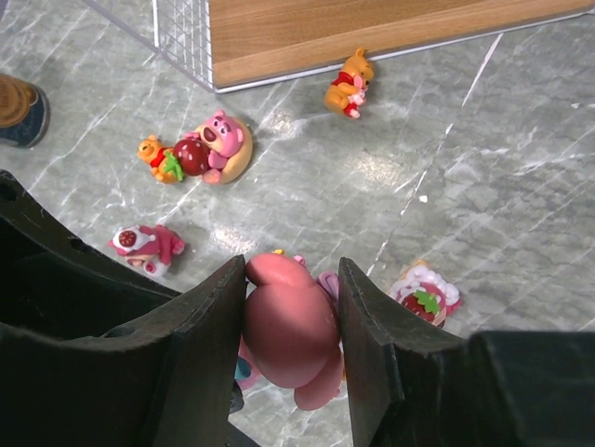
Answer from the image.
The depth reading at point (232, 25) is 32 cm.
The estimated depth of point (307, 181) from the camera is 31 cm.
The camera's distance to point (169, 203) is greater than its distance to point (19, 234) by 22 cm.
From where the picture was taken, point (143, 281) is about 16 cm away.
